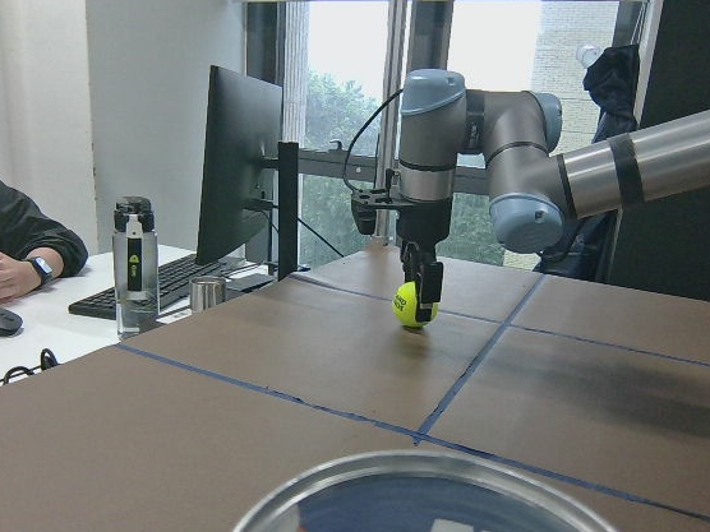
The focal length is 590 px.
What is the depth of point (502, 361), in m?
0.776
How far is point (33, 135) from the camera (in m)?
2.242
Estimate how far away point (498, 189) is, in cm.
67.6
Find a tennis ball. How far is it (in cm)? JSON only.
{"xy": [404, 304], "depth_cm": 85.5}
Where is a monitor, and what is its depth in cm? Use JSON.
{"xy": [241, 138], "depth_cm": 108.2}
